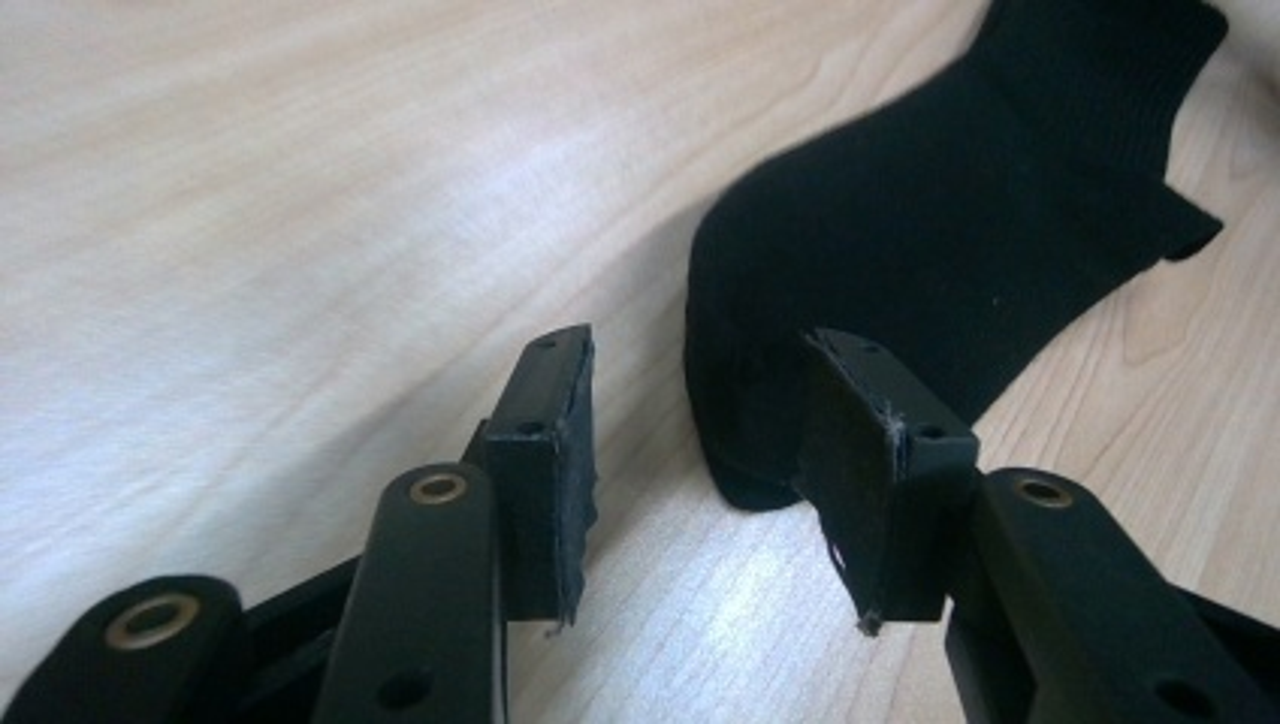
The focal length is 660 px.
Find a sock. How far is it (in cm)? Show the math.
Position in the image: (943, 227)
Edges: (872, 112), (1039, 349)
Span in the image = sqrt((1039 - 872)**2 + (349 - 112)**2) = 290 px
Actual span ~ 8.4 cm
Depth = focal length * actual span / span in the image = 660 * 8.4 / 290 = 19.1 cm
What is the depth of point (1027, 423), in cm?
17.5
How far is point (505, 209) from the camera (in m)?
0.148
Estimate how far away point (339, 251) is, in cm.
13.2
